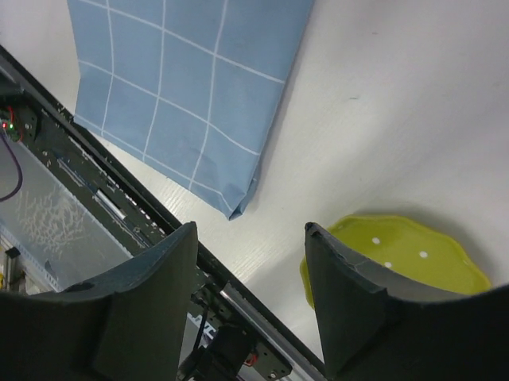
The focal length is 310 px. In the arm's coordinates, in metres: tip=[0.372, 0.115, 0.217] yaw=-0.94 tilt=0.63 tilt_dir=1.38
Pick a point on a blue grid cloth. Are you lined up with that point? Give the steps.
Blue grid cloth: pixel (184, 77)
Spot straight below the gripper: (340, 130)
Offset right in the picture ≈ -0.191 m
Offset up in the picture ≈ 0.043 m
Picture right, in the arm's axes = (cos(yaw), sin(yaw)) = (cos(-0.94), sin(-0.94)) = (0.590, -0.808)
Picture up, in the arm's axes = (-sin(yaw), cos(yaw)) = (0.808, 0.590)
Move = offset right × picture right + offset up × picture up = -0.191 × (0.590, -0.808) + 0.043 × (0.808, 0.590) = (-0.078, 0.180) m
Target = tip + move = (0.372, 0.115) + (-0.078, 0.180) = (0.294, 0.295) m
Length of the move = √((-0.078)² + 0.180²) = 0.196 m
Lined up (within 0.02 m)? 0.196 ≥ 0.02, so no
